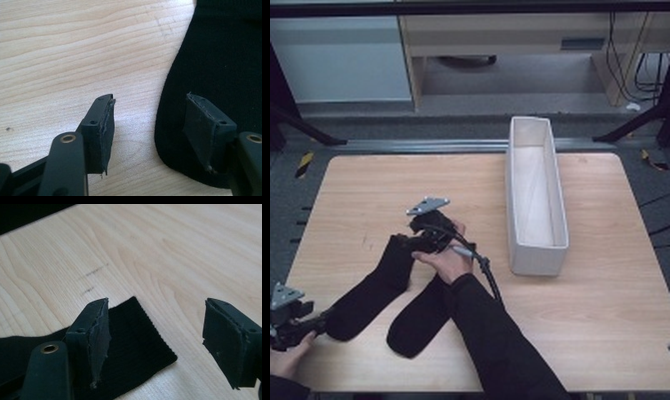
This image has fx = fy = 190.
estimated depth of pixel column 108, row 390 - 144 millimetres
est. distance pixel column 35, row 308 to the ribbed cuff @ column 140, row 331 - 107 millimetres
pixel column 253, row 229 ↔ pixel column 232, row 270 distance - 91 millimetres
viewer distance to pixel column 201, row 383 - 142 millimetres
real distance pixel column 216, row 222 to pixel column 108, row 390 - 253 millimetres
